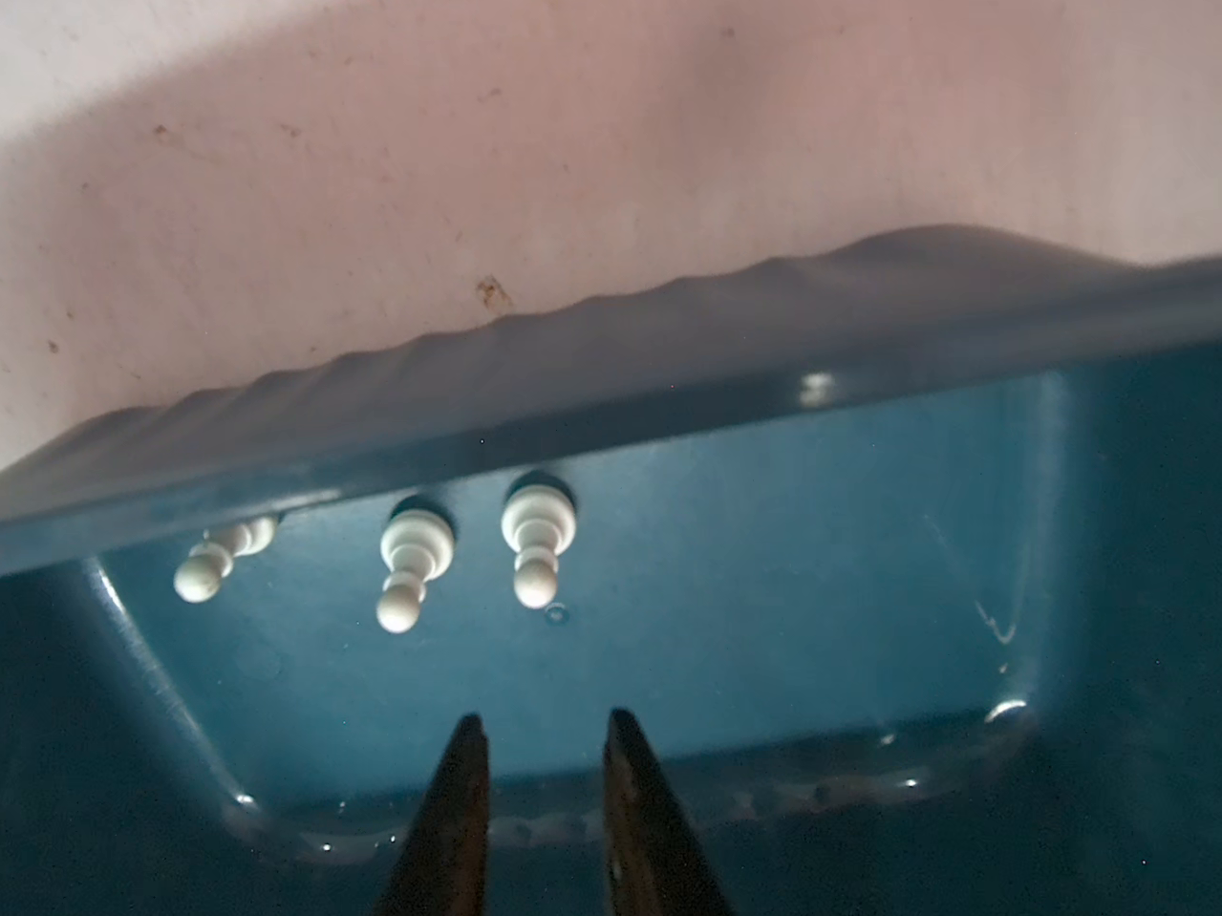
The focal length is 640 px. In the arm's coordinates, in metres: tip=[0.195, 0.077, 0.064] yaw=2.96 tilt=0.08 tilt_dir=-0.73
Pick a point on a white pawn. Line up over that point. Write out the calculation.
White pawn: at (536, 517)
Going straight down, the gripper lands at: (539, 598)
Error right in the picture ≈ -0.001 m
Error up in the picture ≈ 0.007 m
Picture right, in the arm's axes = (cos(yaw), sin(yaw)) = (cos(2.96), sin(2.96)) = (-0.984, 0.181)
Picture up, in the arm's axes = (-sin(yaw), cos(yaw)) = (-0.181, -0.984)
Move = error right × picture right + error up × picture up = -0.001 × (-0.984, 0.181) + 0.007 × (-0.181, -0.984) = (0.000, -0.007) m
Target = tip + move = (0.195, 0.077) + (0.000, -0.007) = (0.195, 0.070) m
Distance to move = √(0.000² + (-0.007)²) = 0.007 m
Lined up already (within 0.02 m)? 0.007 < 0.02, so yes
